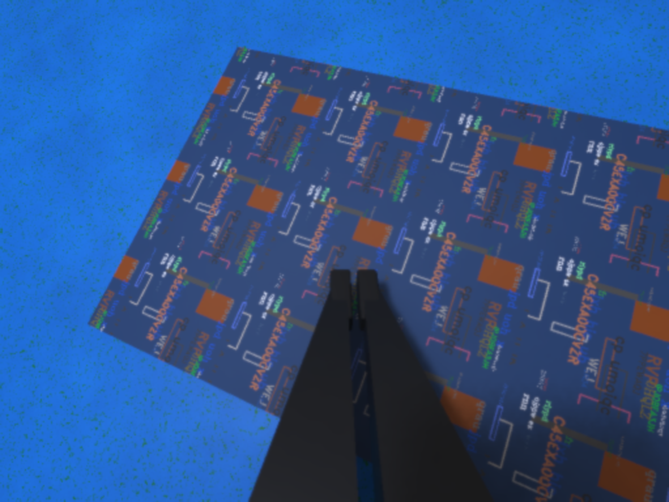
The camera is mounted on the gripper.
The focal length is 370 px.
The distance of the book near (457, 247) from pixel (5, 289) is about 236 mm.
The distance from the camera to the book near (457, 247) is 155 mm.
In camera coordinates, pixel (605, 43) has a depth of 183 mm.
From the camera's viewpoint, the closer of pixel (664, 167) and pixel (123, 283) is pixel (664, 167).
